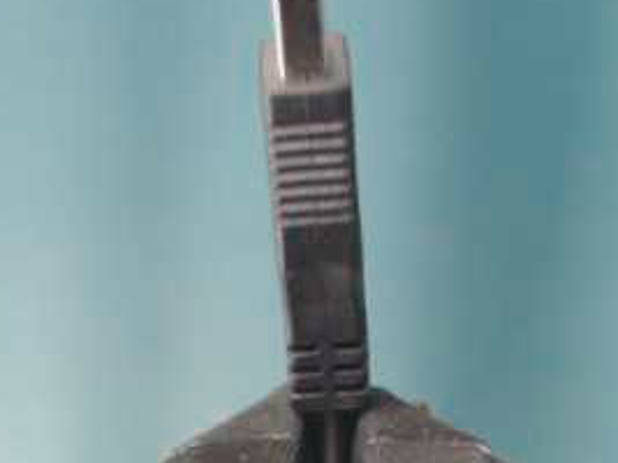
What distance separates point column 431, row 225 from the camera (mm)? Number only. 279
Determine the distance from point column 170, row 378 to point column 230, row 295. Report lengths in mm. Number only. 21
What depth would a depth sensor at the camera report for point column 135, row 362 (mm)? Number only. 289
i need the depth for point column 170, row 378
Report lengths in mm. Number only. 290
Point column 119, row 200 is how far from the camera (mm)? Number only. 279
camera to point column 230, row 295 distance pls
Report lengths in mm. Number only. 283
